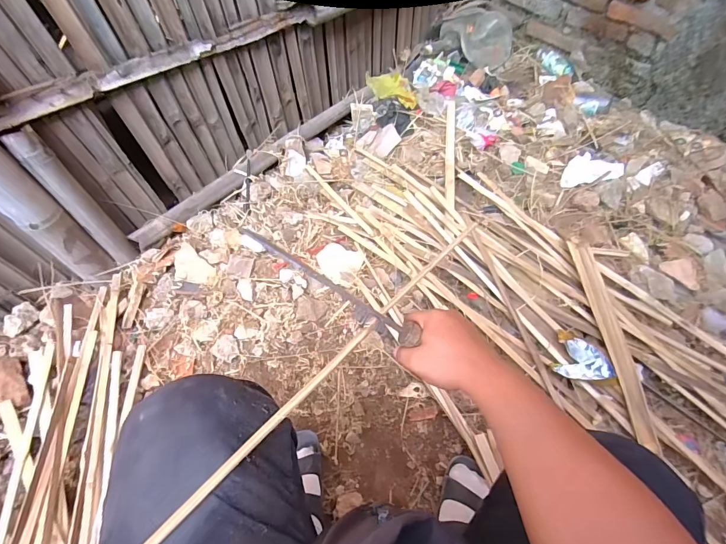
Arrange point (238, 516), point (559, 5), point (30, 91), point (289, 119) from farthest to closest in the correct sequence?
point (559, 5) → point (289, 119) → point (30, 91) → point (238, 516)

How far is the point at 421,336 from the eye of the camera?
1.356 ft

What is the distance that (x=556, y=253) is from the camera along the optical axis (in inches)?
34.39

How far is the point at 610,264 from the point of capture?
0.898 meters

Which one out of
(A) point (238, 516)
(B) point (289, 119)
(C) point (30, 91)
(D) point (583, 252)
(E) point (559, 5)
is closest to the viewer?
(A) point (238, 516)

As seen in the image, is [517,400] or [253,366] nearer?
[517,400]

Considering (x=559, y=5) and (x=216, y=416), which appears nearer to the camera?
(x=216, y=416)

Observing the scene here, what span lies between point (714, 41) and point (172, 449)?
152.9 centimetres

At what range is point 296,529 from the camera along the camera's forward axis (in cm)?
36.6

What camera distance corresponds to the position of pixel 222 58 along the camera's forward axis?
2.780 feet

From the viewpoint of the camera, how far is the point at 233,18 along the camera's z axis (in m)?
0.824

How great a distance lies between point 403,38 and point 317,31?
0.409m

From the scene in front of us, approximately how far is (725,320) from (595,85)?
87.3cm

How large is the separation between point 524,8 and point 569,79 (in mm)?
316

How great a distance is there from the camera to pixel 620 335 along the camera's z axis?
753 mm

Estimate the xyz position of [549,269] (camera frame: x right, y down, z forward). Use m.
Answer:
(0.441, -0.005, 0.874)

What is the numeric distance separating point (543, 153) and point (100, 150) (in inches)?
43.76

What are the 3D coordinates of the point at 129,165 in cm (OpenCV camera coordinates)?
(-49.3, -22.3, 81.7)

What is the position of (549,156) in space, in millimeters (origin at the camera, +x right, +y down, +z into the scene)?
(551, -338, 1101)

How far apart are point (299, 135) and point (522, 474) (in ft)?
3.240

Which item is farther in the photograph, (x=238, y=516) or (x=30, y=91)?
(x=30, y=91)

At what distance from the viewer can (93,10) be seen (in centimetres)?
65.8

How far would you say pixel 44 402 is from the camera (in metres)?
0.697
